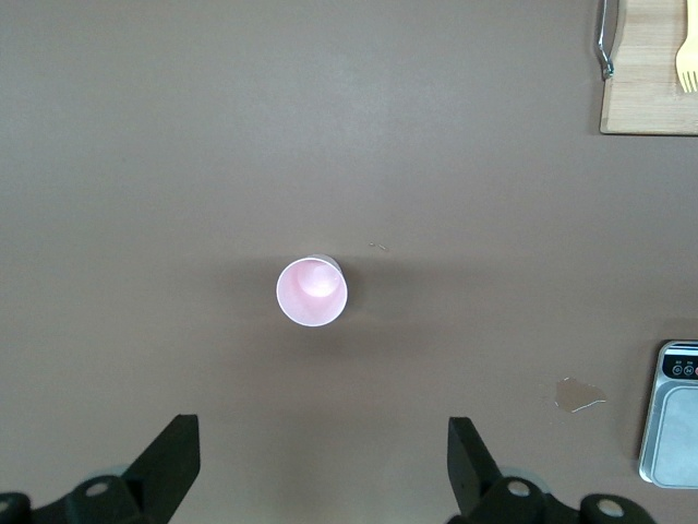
### The surface at (118, 294) is how far from the camera?
Options: 28 cm | 54 cm
54 cm

### please estimate depth for the surface at (131, 441)
Options: 59 cm | 28 cm
59 cm

### Can you estimate how far the surface at (268, 224) is from the surface at (131, 441)?
Options: 68 cm | 20 cm | 37 cm | 127 cm
37 cm

### Camera-to-surface at (481, 251) range?
Options: 106 cm | 37 cm | 53 cm | 75 cm
53 cm

### Give the depth of the surface at (141, 414) relative to the camera.
Options: 178 cm | 58 cm | 101 cm
58 cm

### Range to the surface at (183, 257)?
Options: 401 cm | 53 cm | 205 cm | 105 cm
53 cm

